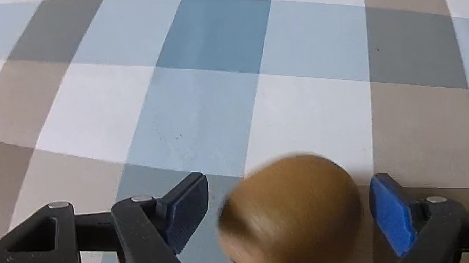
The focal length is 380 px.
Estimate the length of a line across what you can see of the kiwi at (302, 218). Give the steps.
True size ≈ 5.2 cm
Opposite edges: (217, 223), (361, 215)
Apparent size = √((361 - 217)² + (223 - 215)²) = 144 px
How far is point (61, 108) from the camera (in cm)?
20.0
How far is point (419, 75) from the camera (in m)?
0.22
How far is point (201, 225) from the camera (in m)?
0.17
